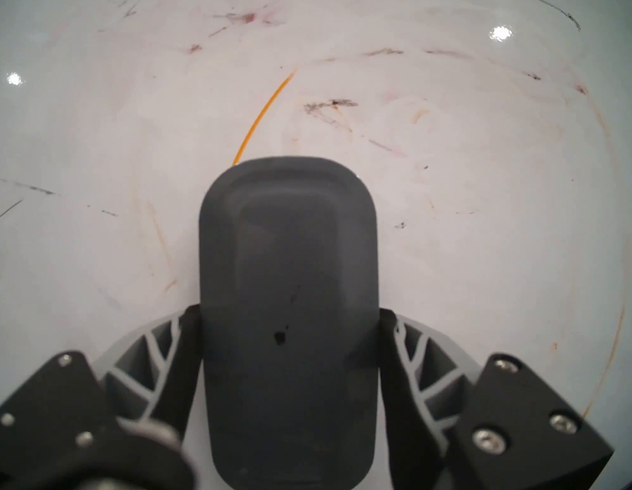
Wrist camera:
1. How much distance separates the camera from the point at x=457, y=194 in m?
About 0.124 m.
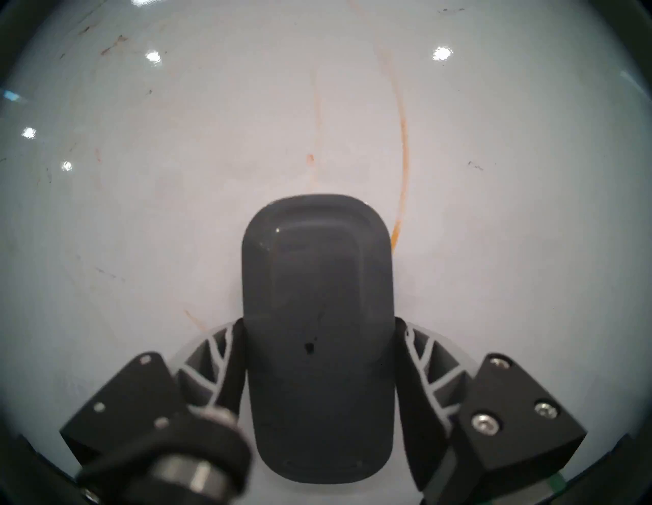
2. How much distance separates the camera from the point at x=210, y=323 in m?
About 0.119 m.
